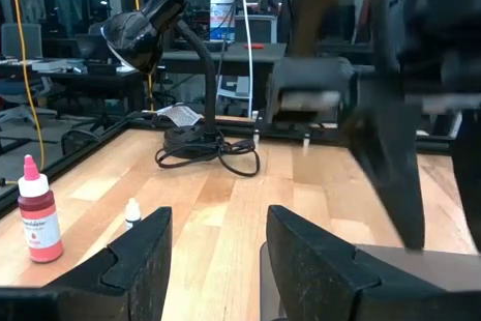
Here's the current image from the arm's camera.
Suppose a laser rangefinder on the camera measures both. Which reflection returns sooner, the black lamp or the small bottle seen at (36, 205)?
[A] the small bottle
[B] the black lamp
A
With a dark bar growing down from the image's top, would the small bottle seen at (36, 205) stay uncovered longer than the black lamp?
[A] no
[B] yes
B
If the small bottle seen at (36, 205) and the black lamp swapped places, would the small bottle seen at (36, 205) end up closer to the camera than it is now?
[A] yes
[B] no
B
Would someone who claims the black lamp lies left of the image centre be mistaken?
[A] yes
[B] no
B
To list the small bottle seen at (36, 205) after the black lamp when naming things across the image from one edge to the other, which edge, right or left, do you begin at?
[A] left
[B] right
B
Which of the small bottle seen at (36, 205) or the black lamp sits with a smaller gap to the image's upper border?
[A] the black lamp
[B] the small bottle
A
